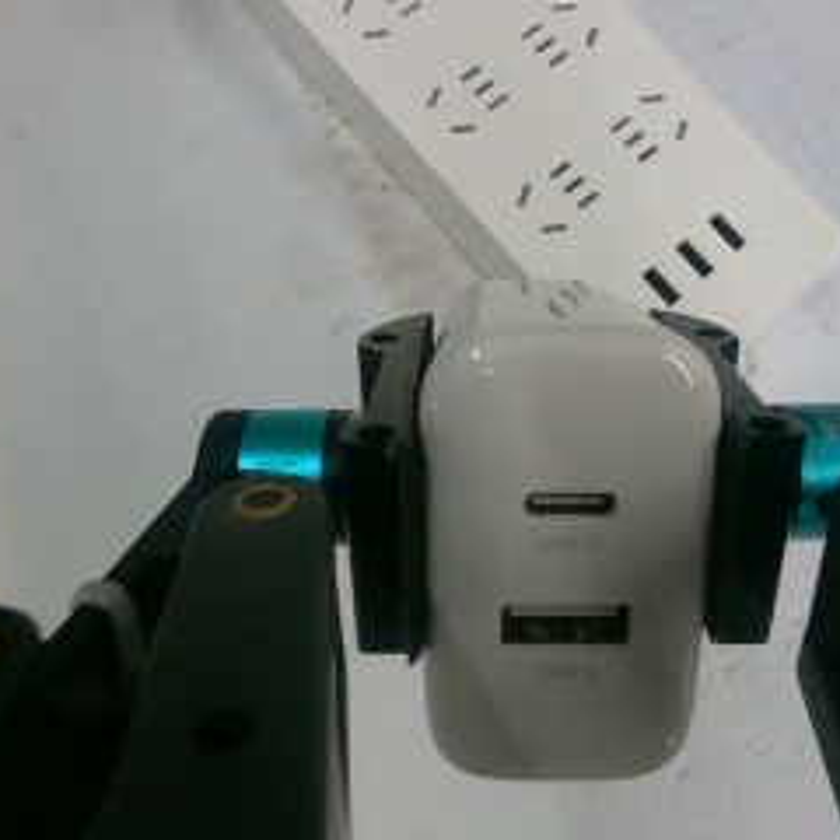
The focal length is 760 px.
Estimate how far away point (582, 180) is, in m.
0.23
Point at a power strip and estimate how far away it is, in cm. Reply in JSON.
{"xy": [575, 159], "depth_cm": 23.1}
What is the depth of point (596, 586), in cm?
8.9
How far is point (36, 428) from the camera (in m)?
0.23
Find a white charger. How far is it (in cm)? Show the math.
Pixel: (568, 418)
Endpoints: (428, 530), (708, 530)
Size in pixels = 708 - 428 = 280 px
Physical size ≈ 3.2 cm
Depth = focal length * physical size / size in pixels = 760 * 3.2 / 280 = 8.7 cm
